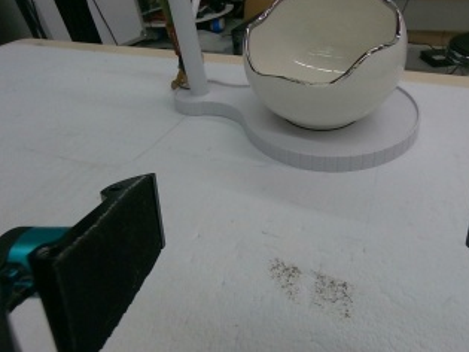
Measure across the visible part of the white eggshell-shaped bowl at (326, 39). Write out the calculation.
Physical size ~ 12.1 cm
Edges: (246, 61), (404, 61)
Size in the image = 404 - 246 = 158 px
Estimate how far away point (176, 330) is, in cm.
16.9
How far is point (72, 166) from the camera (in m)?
0.28
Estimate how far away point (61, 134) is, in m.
0.33
